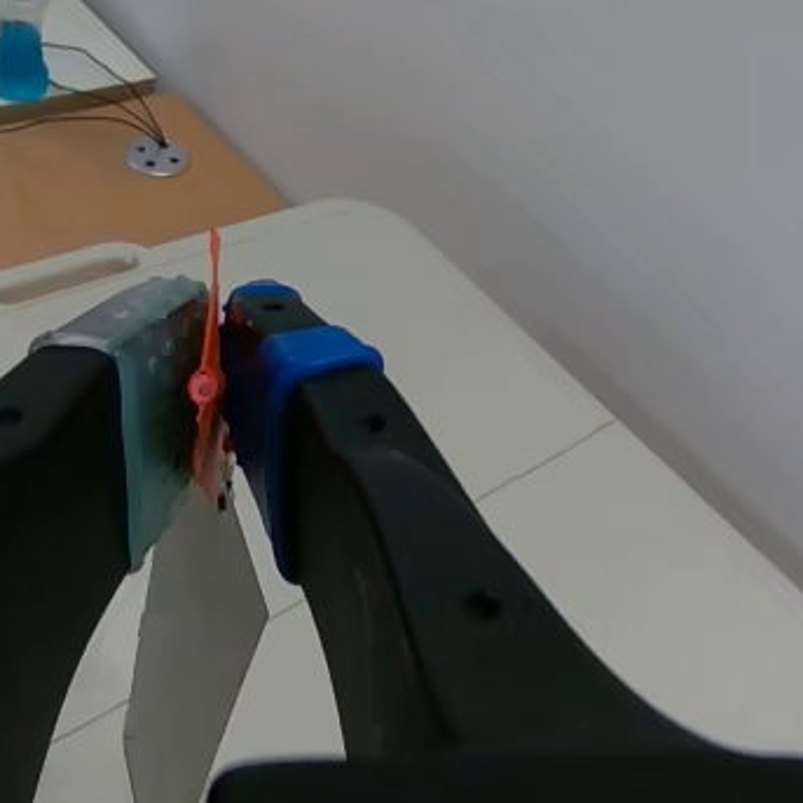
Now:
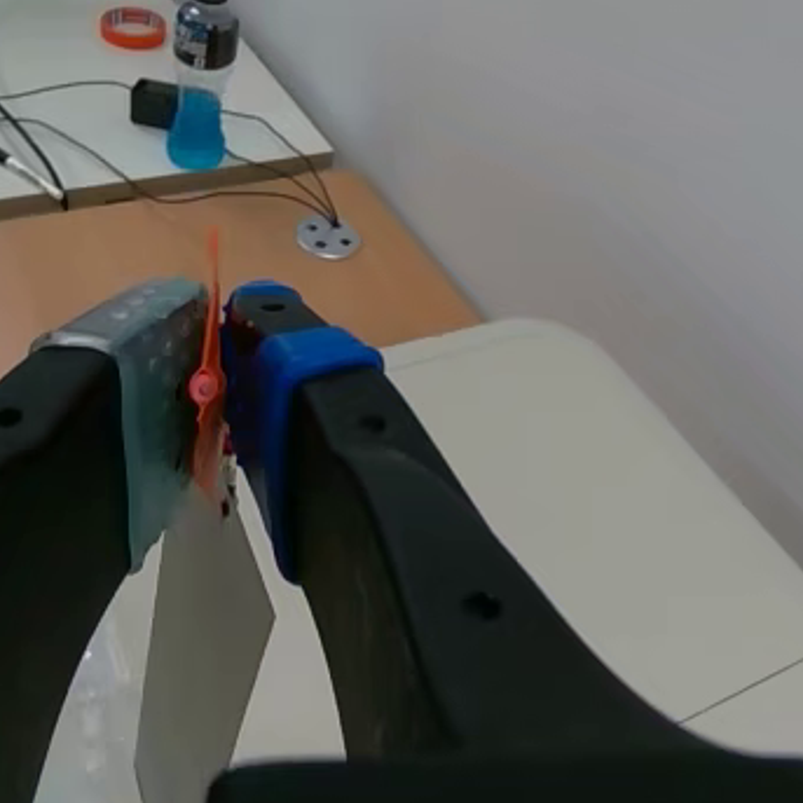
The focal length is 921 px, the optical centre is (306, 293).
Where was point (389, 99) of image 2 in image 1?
[204, 21]
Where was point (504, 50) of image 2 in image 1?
out of view
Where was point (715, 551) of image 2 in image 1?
[504, 373]
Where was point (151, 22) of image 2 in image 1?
out of view
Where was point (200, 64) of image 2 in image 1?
out of view
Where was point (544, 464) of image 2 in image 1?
[360, 317]
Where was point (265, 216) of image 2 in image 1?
[94, 141]
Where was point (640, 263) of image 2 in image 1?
[436, 151]
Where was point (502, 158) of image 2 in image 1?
[311, 67]
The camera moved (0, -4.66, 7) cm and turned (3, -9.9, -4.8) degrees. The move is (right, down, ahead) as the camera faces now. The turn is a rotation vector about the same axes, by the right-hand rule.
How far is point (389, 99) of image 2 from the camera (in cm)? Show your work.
In image 1: (204, 21)
Lens distortion: small
Without the rotation = (204, 21) rotated by (-3, 9.9, 4.8) degrees = (385, 72)
Parallax in y = 72 − 99 = -27 px
Pixels from centre = 72 − 293 = -221 px
Depth = (focal length × move down − pixels from centre × move ahead) ÷ parallax = (921 × (-4.66) − (-221) × 7) ÷ (-27) = (-4291.86 − (-1547)) ÷ (-27) = -2744.86 ÷ (-27) = 101.7 cm
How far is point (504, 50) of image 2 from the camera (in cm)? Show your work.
In image 1: out of view, so can't triangulate
Estimated depth ≈ 84.8 cm
